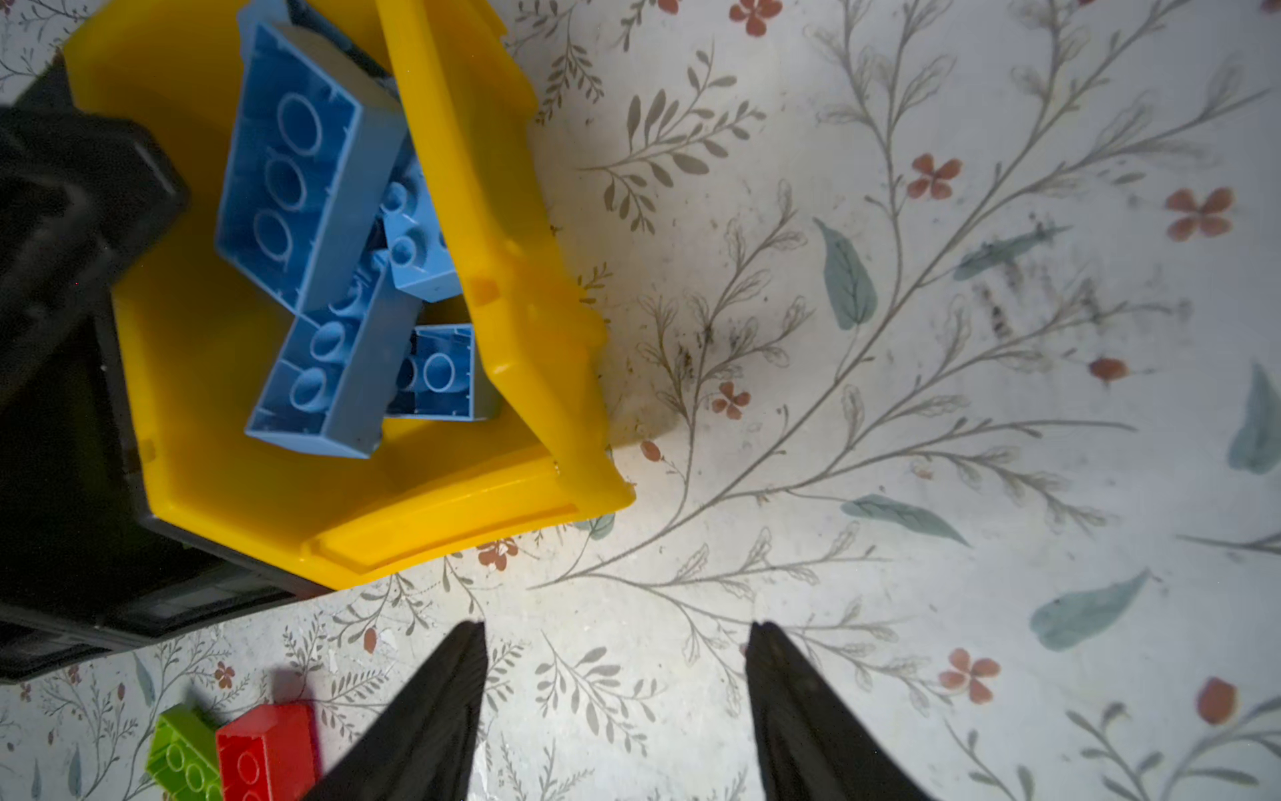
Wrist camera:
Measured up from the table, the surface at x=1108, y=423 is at zero centimetres.
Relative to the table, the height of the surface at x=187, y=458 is seven centimetres.
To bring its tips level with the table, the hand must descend seven centimetres.
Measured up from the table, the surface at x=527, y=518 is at three centimetres.
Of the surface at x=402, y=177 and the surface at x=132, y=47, the surface at x=132, y=47 is higher.
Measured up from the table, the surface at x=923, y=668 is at zero centimetres.
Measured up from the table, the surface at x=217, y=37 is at six centimetres.
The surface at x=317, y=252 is six centimetres above the table.
